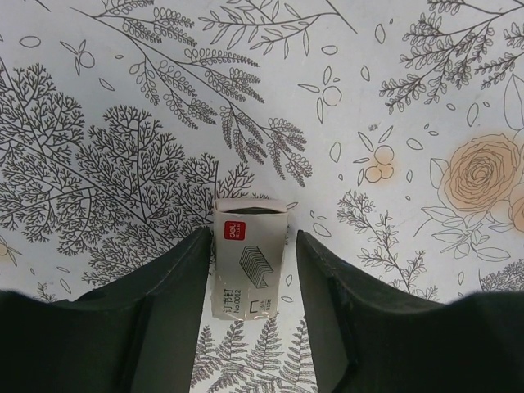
What length does the small whitish packet have?
5.6 centimeters.
Can you estimate how wide the small whitish packet actually is?
2.9 centimeters.
What distance separates the small whitish packet from the camera?
13.3 centimeters.
